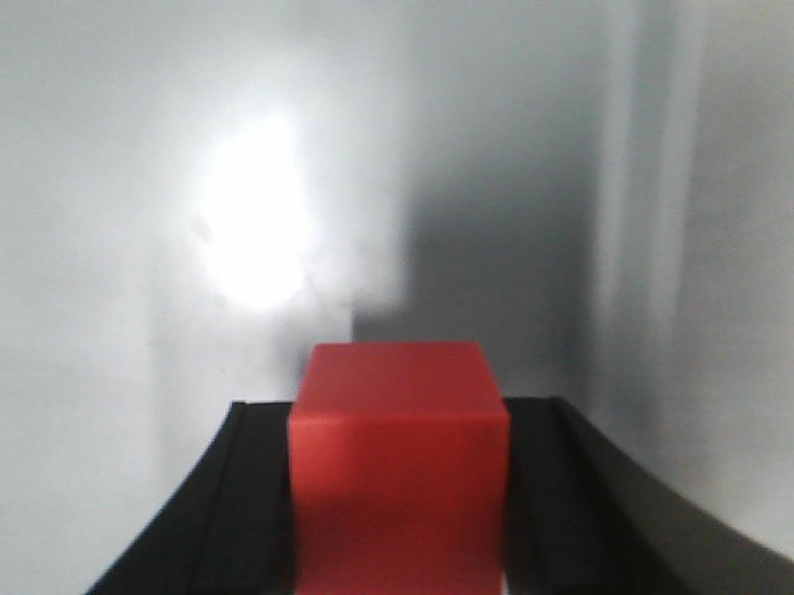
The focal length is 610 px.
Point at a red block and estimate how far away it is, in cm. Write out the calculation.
Pixel: (401, 424)
Edges: (290, 468), (506, 468)
Apparent size = 506 − 290 = 216 px
Real size ≈ 3.3 cm
Distance = focal length × real size / apparent size = 610 × 3.3 / 216 = 9.3 cm
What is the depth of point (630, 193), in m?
0.151
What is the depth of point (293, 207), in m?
0.154
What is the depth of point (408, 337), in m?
0.160
